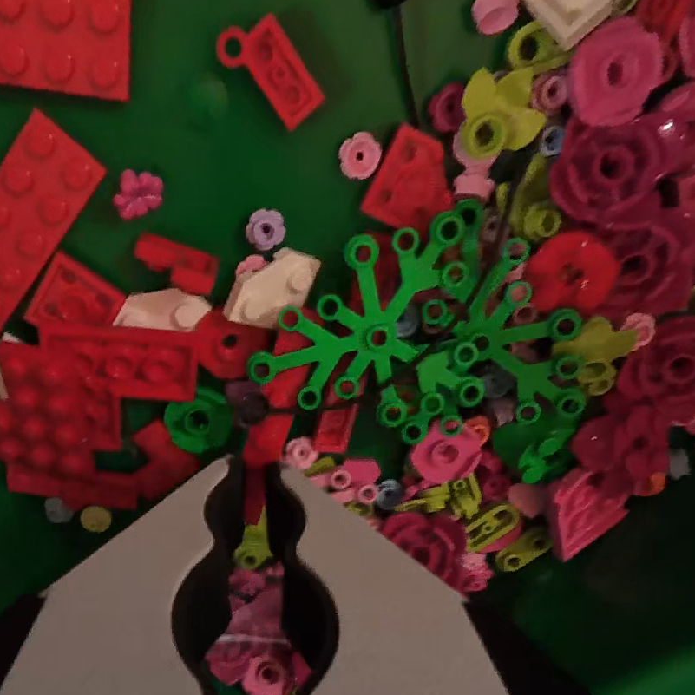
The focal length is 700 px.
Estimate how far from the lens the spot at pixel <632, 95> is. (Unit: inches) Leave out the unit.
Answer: 5.7
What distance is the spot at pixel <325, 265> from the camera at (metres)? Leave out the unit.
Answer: 0.154
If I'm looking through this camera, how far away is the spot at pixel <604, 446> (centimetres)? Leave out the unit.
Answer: 15.9
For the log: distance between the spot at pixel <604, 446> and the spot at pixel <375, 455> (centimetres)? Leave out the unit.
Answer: 4.9
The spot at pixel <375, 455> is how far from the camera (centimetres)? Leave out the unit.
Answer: 16.9
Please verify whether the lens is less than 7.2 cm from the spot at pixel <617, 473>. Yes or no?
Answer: No
